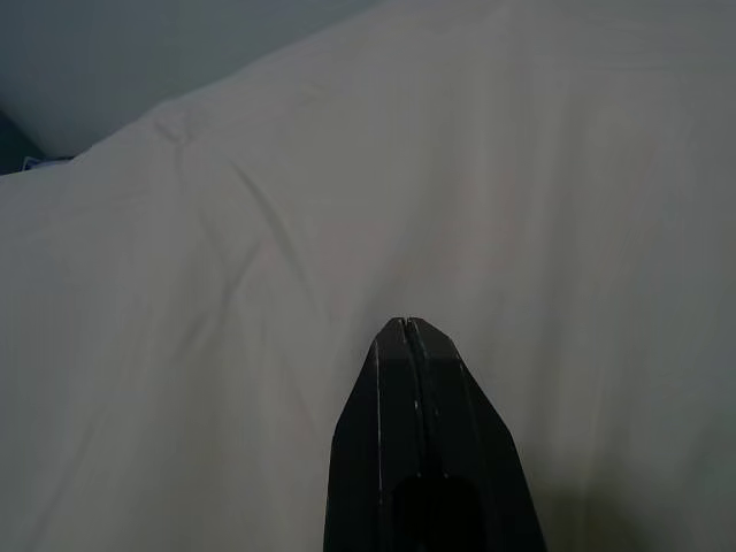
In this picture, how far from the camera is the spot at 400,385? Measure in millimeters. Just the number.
77
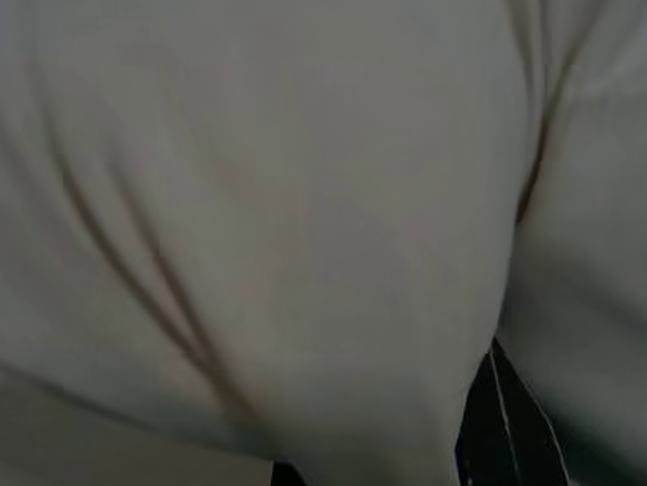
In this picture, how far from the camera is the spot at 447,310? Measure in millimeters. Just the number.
65
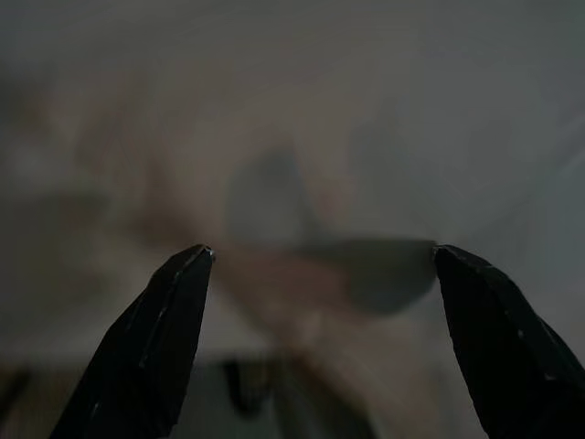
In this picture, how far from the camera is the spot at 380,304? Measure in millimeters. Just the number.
118
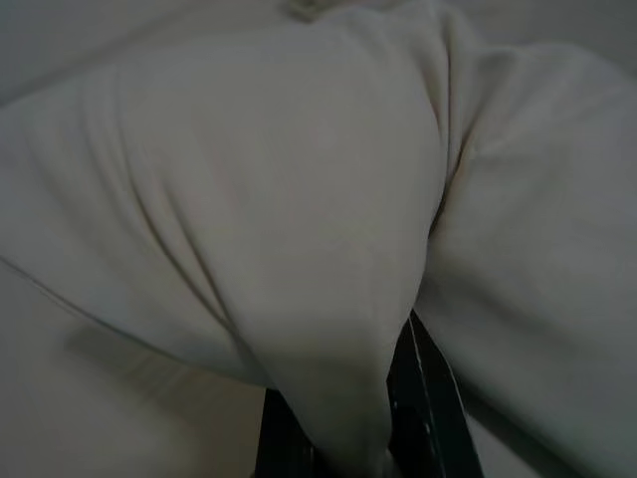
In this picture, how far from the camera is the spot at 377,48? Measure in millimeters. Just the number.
98
